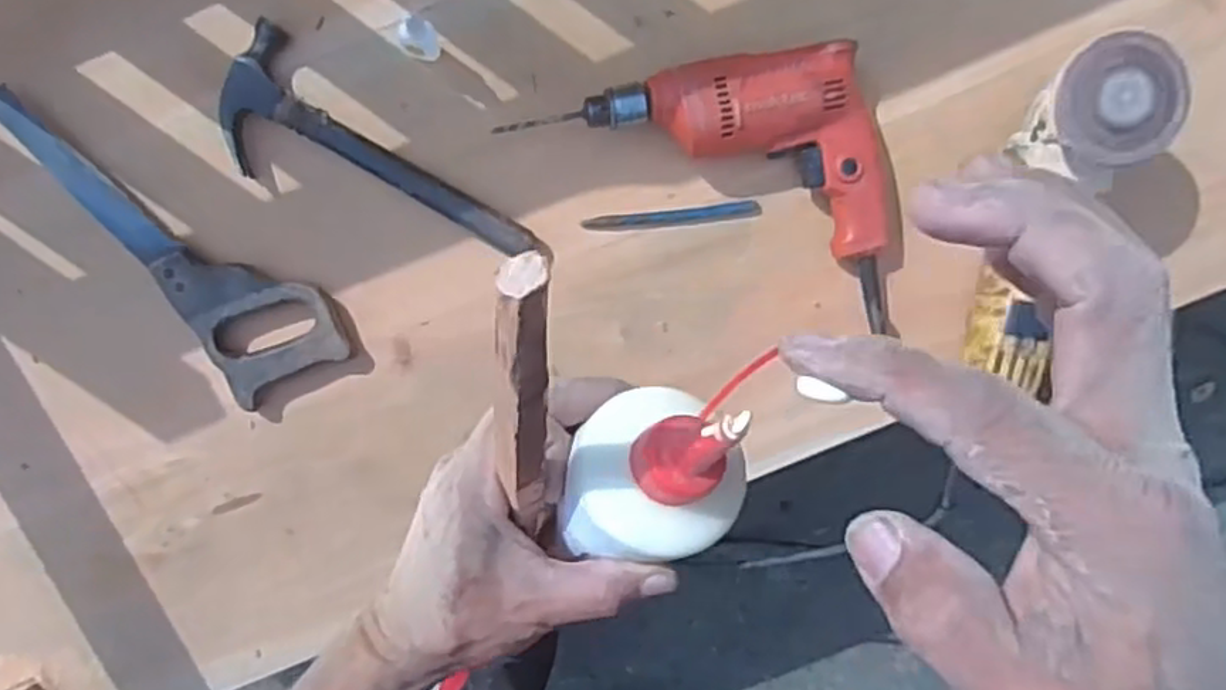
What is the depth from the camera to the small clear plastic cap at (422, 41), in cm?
73.2
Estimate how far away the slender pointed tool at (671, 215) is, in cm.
77.2
